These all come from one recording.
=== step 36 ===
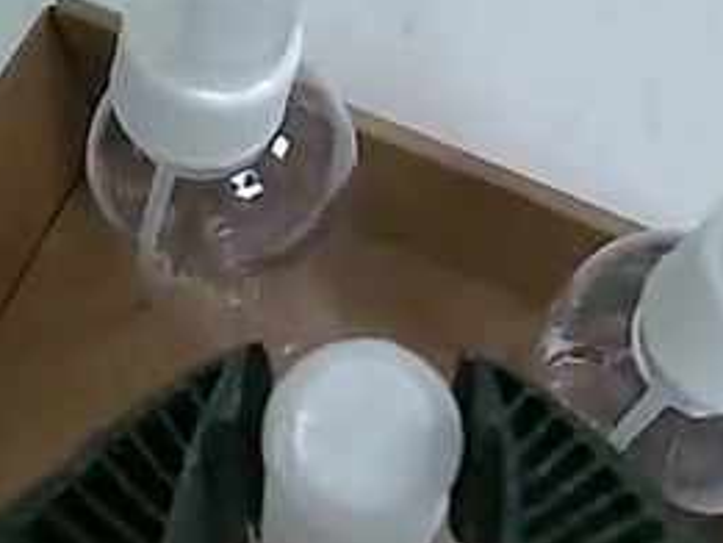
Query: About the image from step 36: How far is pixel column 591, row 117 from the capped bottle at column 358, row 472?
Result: Around 17.1 cm.
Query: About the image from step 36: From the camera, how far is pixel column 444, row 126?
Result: Around 28.3 cm.
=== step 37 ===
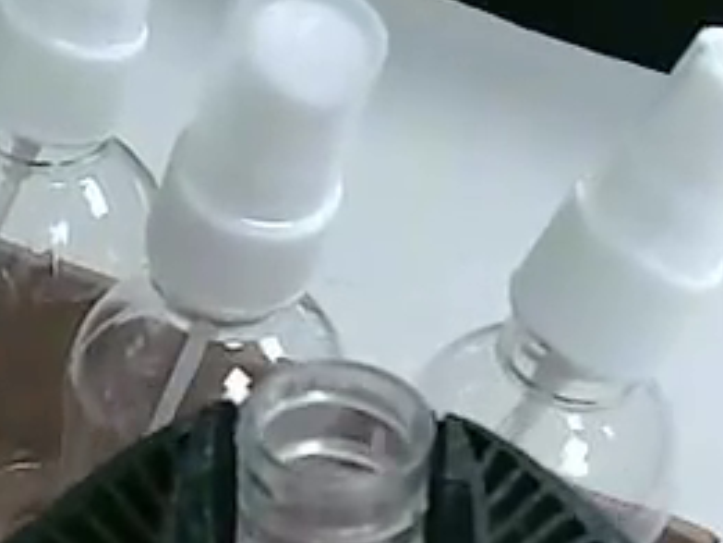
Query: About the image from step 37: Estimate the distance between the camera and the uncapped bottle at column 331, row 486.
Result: Around 13.3 cm.
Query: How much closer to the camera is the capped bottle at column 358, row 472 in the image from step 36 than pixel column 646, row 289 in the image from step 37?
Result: 3.4 cm.
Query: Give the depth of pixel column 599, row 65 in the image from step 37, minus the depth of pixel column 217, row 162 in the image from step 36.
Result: 28.1 cm.
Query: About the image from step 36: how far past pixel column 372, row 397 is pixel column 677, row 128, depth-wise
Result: Around 15.0 cm.
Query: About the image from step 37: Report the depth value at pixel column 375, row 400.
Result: Around 13.6 cm.
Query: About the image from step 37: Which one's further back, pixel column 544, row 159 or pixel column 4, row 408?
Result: Pixel column 544, row 159.
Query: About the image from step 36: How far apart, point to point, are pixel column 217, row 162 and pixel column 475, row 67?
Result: Around 13.5 cm.
